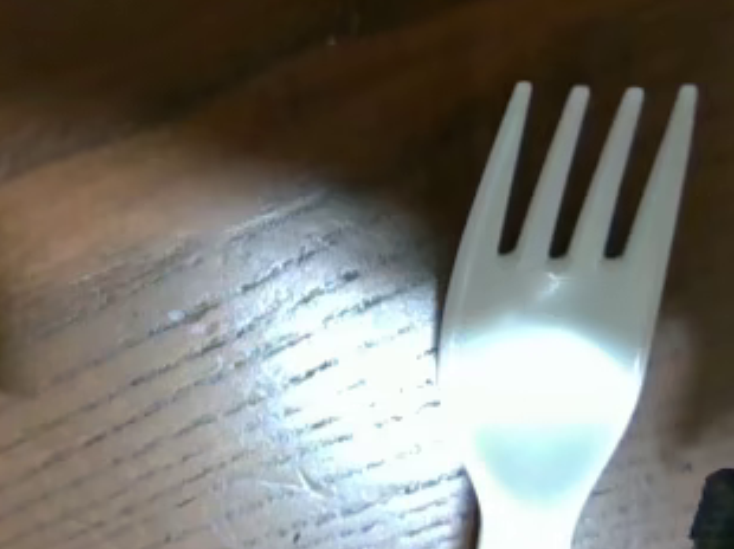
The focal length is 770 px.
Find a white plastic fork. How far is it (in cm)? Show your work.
Pixel: (548, 327)
Endpoints: (440, 350), (637, 390)
Size in pixels = sqrt((637 - 440)^2 + (390 - 350)^2) = 201 px
Real size ≈ 2.5 cm
Distance = focal length * real size / size in pixels = 770 * 2.5 / 201 = 9.6 cm
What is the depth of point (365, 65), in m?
0.087
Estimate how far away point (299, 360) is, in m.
0.104
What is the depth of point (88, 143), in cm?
9.4
